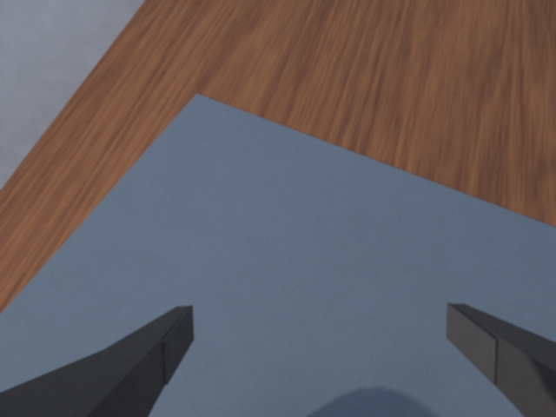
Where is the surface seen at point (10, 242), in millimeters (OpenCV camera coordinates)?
(-201, 26, 258)

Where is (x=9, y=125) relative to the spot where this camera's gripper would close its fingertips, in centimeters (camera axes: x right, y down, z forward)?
(-37.9, -15.2, 34.8)

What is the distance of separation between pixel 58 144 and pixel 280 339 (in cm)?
25.7

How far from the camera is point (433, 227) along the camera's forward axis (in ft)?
0.669

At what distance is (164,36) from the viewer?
34.8cm

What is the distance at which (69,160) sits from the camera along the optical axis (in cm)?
28.9

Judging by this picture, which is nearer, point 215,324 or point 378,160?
point 215,324

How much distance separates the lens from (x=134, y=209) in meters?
0.251

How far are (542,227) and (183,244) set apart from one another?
21.5cm

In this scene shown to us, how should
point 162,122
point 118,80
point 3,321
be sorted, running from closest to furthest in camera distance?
1. point 3,321
2. point 162,122
3. point 118,80

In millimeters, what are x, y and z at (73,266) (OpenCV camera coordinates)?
(-142, 40, 238)

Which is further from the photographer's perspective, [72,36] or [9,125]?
[72,36]

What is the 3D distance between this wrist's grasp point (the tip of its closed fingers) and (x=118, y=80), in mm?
312

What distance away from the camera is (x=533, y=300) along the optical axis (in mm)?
176

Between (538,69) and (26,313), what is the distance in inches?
15.39

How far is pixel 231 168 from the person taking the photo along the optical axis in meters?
0.252

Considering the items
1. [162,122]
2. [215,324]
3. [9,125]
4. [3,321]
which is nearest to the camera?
[215,324]

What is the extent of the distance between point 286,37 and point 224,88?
7.6cm

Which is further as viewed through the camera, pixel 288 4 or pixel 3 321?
pixel 288 4

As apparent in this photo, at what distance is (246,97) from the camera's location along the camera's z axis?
285mm

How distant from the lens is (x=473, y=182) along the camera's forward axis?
0.213 m

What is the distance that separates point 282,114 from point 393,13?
5.56 inches

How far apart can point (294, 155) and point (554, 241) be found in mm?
162

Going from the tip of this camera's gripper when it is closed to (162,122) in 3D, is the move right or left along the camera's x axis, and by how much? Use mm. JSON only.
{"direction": "left", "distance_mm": 111}

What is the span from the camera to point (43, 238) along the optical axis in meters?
0.255

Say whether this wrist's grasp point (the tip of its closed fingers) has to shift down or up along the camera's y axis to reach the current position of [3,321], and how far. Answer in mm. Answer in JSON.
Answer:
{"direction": "down", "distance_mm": 36}

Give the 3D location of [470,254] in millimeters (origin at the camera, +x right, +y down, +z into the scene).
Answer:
(108, 26, 193)
